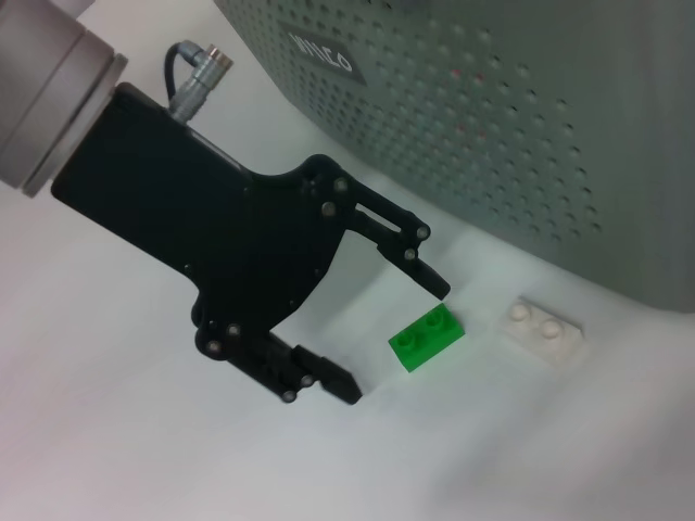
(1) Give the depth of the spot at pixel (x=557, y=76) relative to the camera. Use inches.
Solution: That's 7 in.
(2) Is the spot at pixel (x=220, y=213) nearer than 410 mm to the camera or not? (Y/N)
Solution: Y.
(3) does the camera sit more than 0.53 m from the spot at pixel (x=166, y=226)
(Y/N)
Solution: N.
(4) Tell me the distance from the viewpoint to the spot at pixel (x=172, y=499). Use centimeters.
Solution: 32 cm, roughly.
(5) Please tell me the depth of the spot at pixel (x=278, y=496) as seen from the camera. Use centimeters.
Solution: 30 cm from the camera.
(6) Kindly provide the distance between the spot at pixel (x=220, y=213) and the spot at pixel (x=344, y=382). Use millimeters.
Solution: Best guess: 100 mm.
